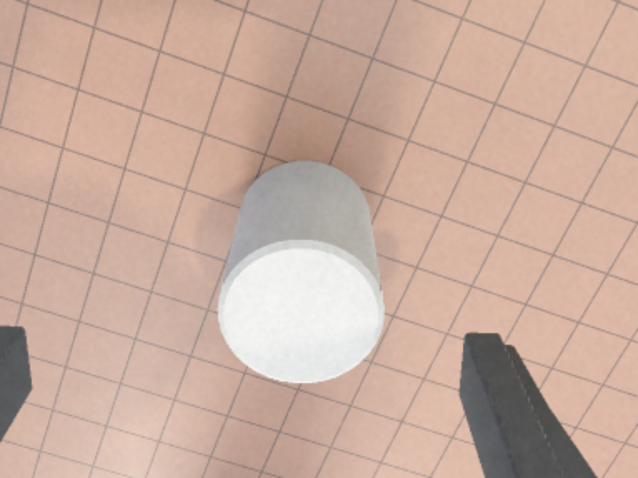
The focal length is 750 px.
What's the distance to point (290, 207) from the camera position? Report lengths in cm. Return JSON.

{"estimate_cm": 14.8}

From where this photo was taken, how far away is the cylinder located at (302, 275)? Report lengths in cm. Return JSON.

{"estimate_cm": 13.7}

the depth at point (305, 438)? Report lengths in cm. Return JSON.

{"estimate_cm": 20.8}

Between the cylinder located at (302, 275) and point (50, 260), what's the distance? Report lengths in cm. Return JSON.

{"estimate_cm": 7.9}

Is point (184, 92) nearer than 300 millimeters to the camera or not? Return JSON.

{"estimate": true}

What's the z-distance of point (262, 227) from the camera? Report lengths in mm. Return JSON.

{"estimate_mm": 144}

